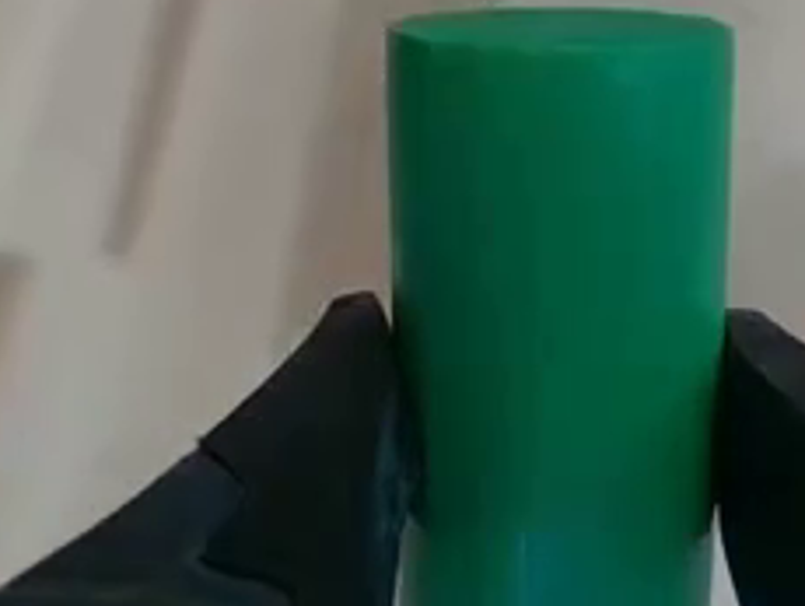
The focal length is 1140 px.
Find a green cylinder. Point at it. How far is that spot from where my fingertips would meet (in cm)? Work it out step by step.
Where the fingertips would meet: pixel (567, 358), depth ≈ 10.9 cm
Green cylinder: pixel (558, 103), depth ≈ 8.4 cm
Forward = object depth − fingertip depth = 8.4 − 10.9 = -2.5 cm
Right of the fingertips ≈ -0.3 cm
Down from the fingertips ≈ -2.3 cm
Straight-line distance = √(forward² + right² + down²) = √((-2.5)² + (-0.3)² + (-2.3)²) = 3.4 cm
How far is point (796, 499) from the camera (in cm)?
7.9
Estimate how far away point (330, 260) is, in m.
0.28
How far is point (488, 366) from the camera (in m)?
0.09
